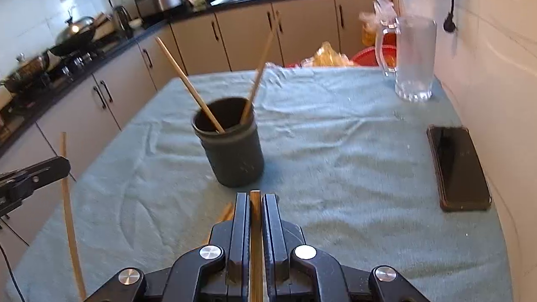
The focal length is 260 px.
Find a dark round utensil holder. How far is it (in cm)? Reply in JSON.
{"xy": [233, 153], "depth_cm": 31.8}
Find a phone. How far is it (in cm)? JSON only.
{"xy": [462, 183], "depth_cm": 25.2}
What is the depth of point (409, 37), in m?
0.373
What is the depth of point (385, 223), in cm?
25.9
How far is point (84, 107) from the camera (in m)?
1.033
